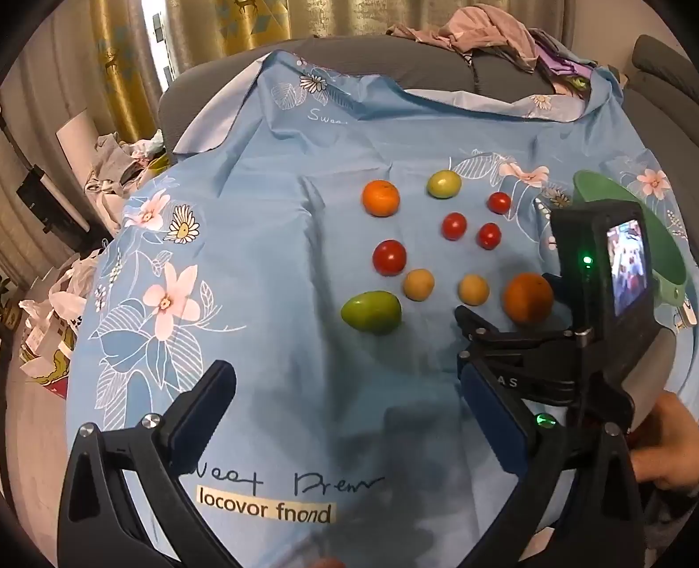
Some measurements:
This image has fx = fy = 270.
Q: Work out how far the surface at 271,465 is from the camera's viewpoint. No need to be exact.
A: Roughly 145 mm.
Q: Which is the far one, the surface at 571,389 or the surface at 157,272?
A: The surface at 157,272.
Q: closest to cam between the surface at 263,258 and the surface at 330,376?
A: The surface at 330,376.
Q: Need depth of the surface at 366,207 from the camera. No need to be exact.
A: Roughly 285 mm.
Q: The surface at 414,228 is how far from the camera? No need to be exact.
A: Roughly 280 mm.
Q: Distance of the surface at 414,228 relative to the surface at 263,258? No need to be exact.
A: Roughly 159 mm.
